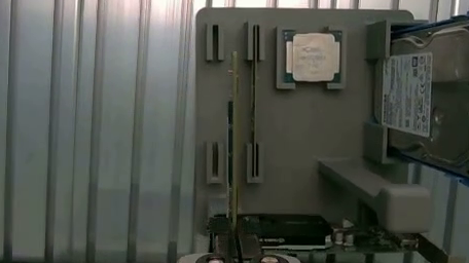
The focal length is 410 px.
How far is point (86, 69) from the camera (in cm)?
38.0
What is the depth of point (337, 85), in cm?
37.2
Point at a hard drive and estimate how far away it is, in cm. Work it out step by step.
Location: (443, 100)
Edges: (446, 21), (446, 171)
Size in pixels = 171 - 21 = 150 px
Physical size ≈ 10.4 cm
Depth = focal length × physical size / size in pixels = 410 × 10.4 / 150 = 28.4 cm
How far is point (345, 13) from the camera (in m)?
0.38
